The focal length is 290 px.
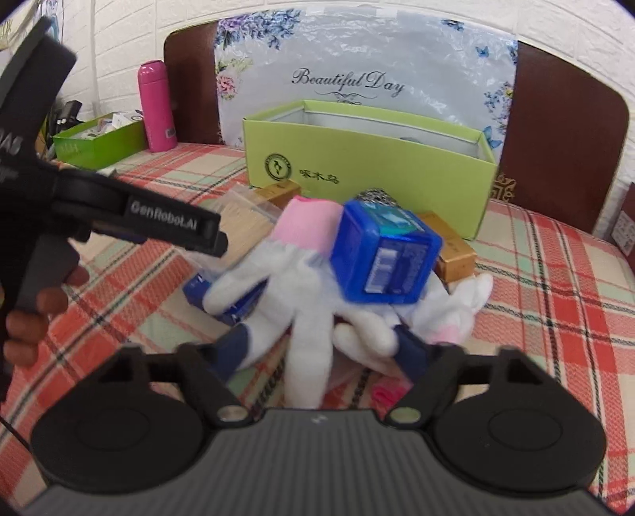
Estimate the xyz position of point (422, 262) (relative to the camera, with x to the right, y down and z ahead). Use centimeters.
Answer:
(6.6, 0.4, 17.8)

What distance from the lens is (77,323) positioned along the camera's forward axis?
183 millimetres

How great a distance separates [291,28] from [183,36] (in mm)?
253

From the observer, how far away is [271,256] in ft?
0.695

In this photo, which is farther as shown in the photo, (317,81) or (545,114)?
(317,81)

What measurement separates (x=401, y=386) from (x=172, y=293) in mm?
189

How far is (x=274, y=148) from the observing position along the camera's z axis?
0.314m

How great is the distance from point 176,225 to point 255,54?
42.0cm

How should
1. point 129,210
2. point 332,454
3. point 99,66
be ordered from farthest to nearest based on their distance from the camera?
point 99,66
point 129,210
point 332,454

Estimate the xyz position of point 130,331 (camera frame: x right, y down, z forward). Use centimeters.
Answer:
(-14.3, 5.7, 18.7)

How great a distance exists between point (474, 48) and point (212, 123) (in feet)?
1.566

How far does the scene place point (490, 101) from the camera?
31.1 cm

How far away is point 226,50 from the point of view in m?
0.405

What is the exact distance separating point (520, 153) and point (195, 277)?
1.428 feet

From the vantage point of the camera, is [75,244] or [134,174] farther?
[134,174]

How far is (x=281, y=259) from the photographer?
210mm

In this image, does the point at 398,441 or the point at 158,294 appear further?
the point at 158,294

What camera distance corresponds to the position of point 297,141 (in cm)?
29.8

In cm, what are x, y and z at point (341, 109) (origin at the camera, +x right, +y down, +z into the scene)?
(3.6, -22.1, 40.5)

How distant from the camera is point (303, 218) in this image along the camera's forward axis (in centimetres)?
23.5

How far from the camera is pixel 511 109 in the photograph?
0.304m

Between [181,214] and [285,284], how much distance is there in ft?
0.286

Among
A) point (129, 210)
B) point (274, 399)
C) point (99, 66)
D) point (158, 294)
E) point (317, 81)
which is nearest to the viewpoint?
point (129, 210)
